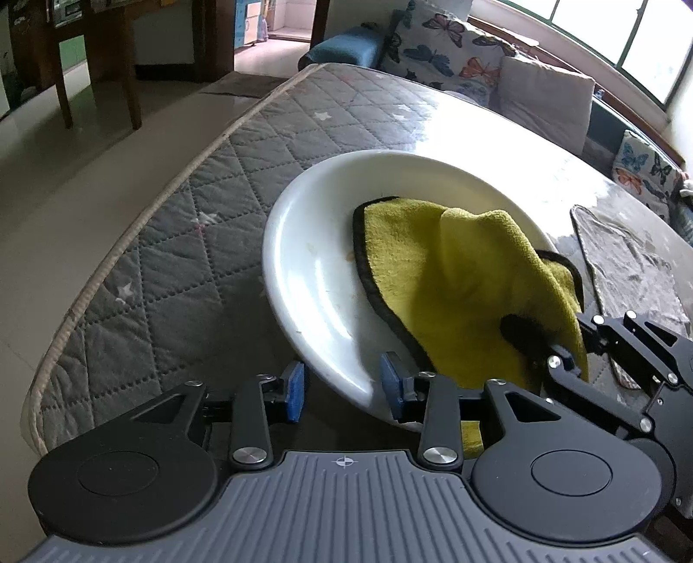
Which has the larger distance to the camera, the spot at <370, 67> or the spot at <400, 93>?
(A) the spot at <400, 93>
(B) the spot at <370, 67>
(B) the spot at <370, 67>
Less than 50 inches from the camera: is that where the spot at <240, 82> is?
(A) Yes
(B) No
(B) No
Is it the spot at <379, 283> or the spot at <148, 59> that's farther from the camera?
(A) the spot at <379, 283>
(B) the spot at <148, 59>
(B) the spot at <148, 59>
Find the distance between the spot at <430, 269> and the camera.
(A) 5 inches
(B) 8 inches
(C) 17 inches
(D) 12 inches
(B) 8 inches
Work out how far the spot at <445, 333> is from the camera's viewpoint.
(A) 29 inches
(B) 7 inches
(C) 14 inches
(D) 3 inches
(B) 7 inches
